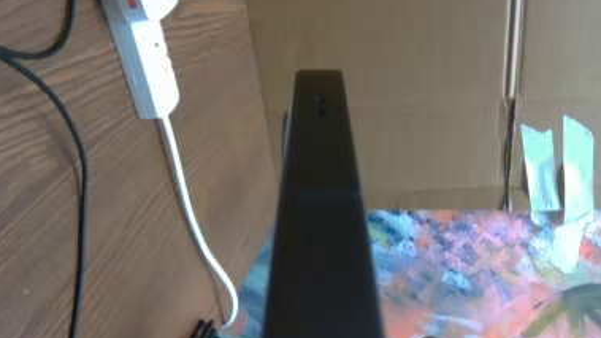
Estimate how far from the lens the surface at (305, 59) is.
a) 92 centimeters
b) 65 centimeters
a) 92 centimeters
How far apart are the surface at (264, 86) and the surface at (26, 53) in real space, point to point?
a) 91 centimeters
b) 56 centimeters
b) 56 centimeters
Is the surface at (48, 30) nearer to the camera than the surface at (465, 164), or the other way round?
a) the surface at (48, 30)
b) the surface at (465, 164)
a) the surface at (48, 30)
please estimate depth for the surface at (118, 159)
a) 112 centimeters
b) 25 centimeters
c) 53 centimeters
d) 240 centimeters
c) 53 centimeters
